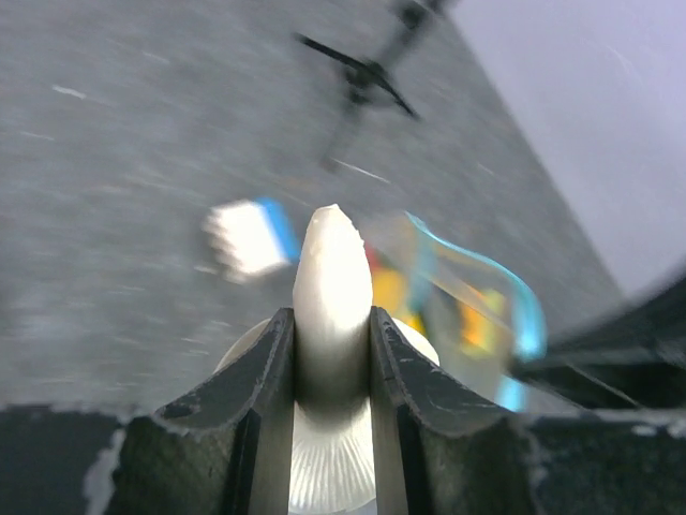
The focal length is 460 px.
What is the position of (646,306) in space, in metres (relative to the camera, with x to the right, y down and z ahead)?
(0.183, 0.029, 0.278)

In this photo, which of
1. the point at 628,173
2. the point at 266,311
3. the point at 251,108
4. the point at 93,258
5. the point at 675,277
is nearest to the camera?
the point at 675,277

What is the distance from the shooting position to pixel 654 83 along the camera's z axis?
25.84 inches

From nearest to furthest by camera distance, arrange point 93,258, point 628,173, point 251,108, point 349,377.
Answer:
point 349,377
point 93,258
point 251,108
point 628,173

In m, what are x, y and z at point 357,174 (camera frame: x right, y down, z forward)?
(0.017, -0.099, 0.555)

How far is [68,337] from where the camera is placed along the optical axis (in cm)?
34.6

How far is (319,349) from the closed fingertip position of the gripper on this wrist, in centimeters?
2.5

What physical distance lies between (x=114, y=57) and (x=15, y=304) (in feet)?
0.842

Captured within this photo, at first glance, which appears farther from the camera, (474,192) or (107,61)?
(474,192)

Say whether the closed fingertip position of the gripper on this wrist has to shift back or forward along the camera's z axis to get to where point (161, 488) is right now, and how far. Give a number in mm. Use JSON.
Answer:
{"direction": "back", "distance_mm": 109}

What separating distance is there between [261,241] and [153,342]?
125 mm

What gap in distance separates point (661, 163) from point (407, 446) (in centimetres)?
79.0

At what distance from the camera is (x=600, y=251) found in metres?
0.772

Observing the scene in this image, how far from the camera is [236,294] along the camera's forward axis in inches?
16.78

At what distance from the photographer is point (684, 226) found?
2.259 ft

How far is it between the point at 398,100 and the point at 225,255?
1.052 ft

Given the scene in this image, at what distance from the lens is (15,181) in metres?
0.366

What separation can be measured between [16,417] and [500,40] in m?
0.895

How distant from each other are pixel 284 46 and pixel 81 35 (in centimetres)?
22.7

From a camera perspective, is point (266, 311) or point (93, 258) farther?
point (266, 311)

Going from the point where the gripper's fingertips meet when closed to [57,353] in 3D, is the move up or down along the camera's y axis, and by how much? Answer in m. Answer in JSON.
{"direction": "down", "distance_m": 0.052}

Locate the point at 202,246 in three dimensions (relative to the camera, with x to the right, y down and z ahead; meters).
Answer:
(-0.130, -0.010, 0.426)

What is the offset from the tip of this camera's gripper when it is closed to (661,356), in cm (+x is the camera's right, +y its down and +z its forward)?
(18.1, 3.6, 10.9)

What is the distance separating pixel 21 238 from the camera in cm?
35.4

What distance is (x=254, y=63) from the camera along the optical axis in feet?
1.760

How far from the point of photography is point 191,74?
487 millimetres

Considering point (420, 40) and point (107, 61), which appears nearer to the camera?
point (107, 61)
